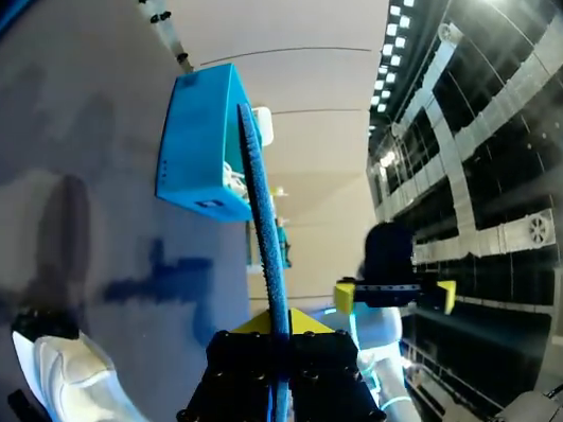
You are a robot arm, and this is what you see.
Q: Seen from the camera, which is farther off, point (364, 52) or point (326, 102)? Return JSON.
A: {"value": "point (326, 102)"}
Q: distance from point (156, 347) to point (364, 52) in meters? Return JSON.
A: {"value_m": 2.31}
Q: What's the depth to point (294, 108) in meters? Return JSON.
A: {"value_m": 2.29}
